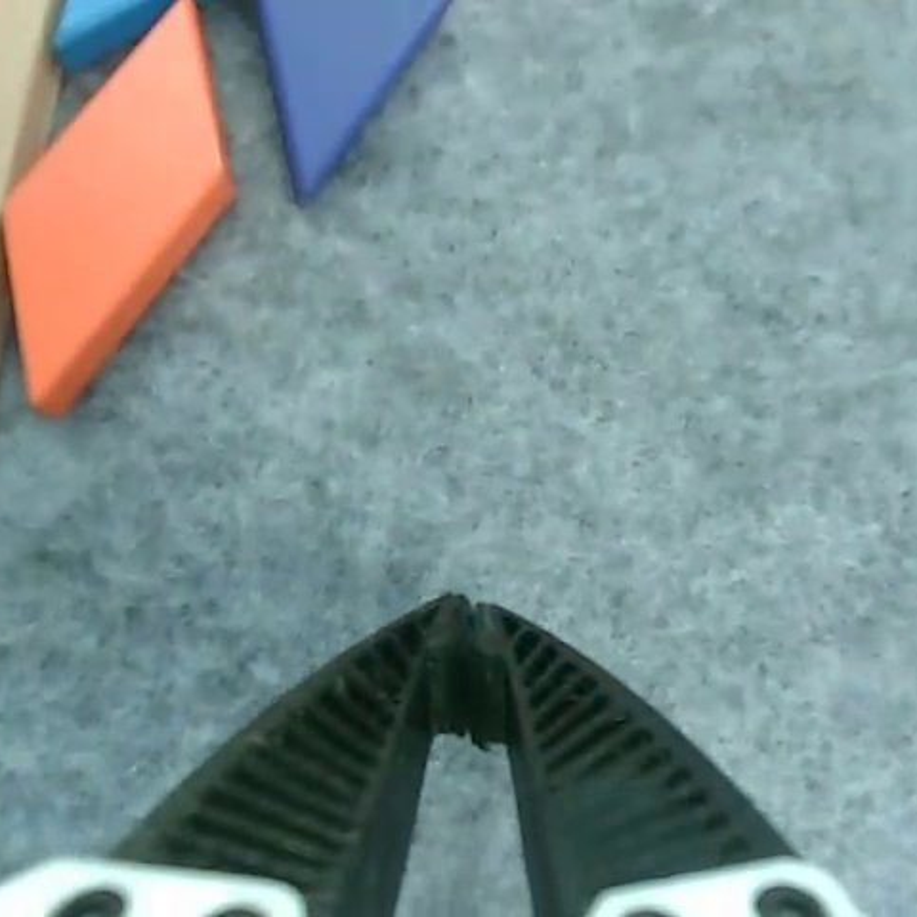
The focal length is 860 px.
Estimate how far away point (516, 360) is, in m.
0.15
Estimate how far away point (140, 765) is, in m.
0.13
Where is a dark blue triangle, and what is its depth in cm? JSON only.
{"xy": [339, 56], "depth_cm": 14.5}
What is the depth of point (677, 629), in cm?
14.0
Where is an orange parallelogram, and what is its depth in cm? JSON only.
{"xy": [106, 218], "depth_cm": 13.7}
